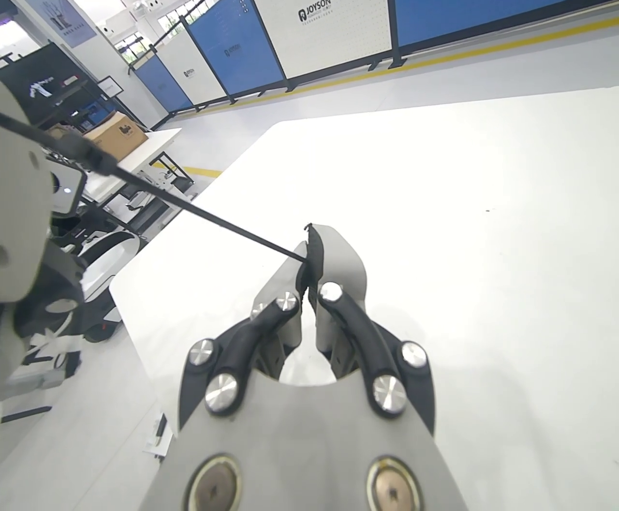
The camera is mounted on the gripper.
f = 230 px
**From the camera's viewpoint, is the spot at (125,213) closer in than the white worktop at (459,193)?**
No

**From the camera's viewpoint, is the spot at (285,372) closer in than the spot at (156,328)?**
Yes

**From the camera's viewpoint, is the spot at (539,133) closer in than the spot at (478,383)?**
No

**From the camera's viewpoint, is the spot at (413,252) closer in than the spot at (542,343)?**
No

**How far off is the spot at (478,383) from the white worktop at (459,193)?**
19.6 centimeters

